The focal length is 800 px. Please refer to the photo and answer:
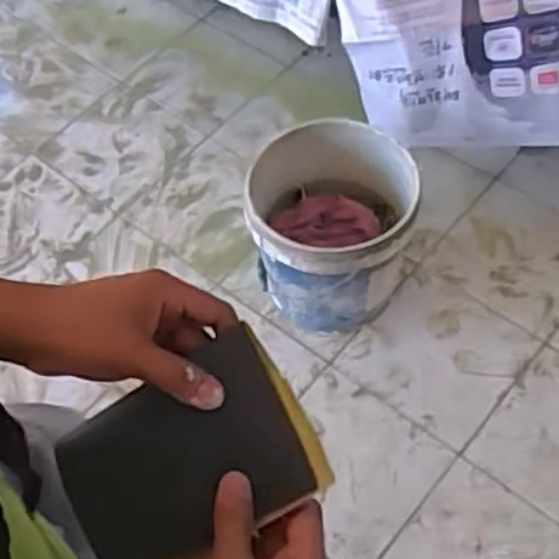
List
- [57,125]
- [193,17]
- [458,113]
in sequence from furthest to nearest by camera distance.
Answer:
[193,17] → [57,125] → [458,113]

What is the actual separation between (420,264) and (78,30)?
3.883 ft

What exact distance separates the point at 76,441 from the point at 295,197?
120.1 centimetres

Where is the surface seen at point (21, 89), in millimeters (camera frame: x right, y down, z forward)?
(-696, -513, 2172)

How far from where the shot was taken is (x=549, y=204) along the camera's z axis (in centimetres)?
187.0

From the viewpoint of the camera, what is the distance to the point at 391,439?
1536 millimetres

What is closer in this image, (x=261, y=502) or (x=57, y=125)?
(x=261, y=502)

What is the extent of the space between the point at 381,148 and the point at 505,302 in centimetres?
45.9

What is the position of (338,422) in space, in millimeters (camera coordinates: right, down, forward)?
(115, 278, 1554)

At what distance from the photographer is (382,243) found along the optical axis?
1381 millimetres

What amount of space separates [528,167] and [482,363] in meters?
0.540

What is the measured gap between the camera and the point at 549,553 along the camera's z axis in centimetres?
140.4

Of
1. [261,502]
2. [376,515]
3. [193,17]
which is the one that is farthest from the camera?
[193,17]

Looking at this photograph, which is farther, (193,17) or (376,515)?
(193,17)

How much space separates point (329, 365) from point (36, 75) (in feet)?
3.920

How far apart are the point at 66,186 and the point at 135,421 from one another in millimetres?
1562

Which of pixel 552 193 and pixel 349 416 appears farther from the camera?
pixel 552 193

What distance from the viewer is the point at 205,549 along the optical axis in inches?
18.49

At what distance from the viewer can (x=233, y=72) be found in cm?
217.3

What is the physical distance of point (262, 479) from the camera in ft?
1.550

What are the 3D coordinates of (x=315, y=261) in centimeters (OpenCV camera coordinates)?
(6.3, -3.1, 139.6)

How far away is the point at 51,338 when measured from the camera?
464mm

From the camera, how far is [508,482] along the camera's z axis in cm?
148.9
